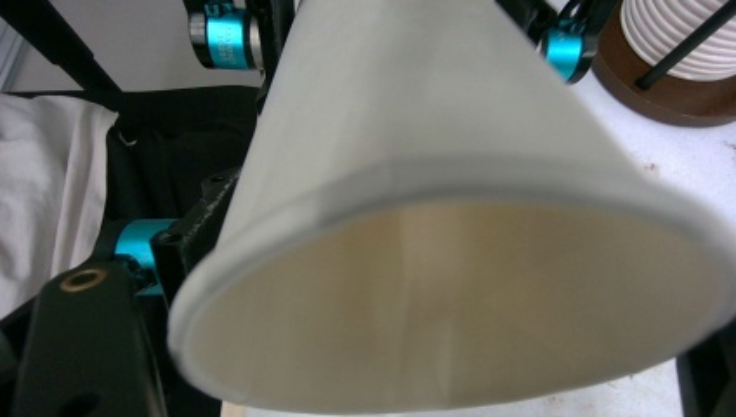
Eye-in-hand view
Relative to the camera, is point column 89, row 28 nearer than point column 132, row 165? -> Nope.
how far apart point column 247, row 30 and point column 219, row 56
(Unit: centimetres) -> 1.7 centimeters.
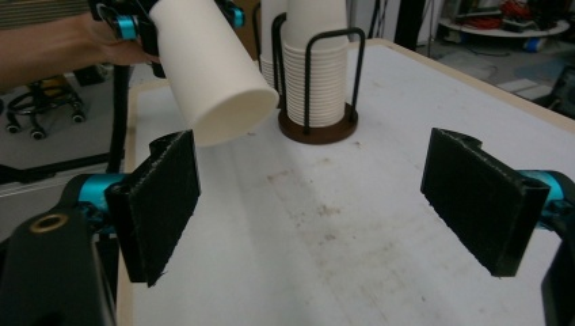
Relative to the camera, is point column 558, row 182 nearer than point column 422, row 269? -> Yep.
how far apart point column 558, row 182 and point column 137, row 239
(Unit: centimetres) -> 9.9 centimeters.
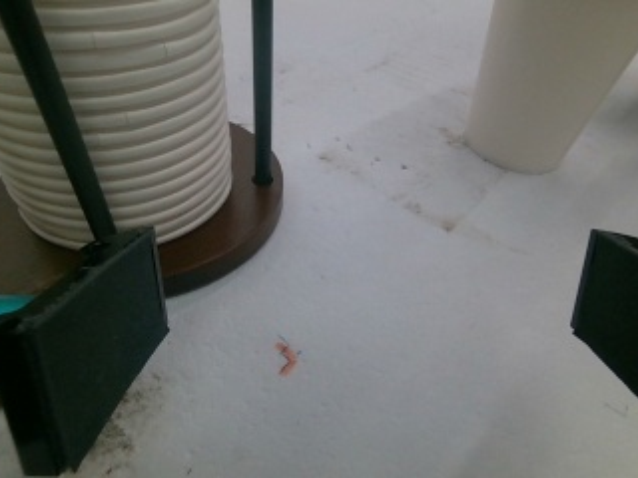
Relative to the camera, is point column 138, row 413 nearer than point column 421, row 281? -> Yep.
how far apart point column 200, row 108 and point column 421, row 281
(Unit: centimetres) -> 9.7 centimeters.
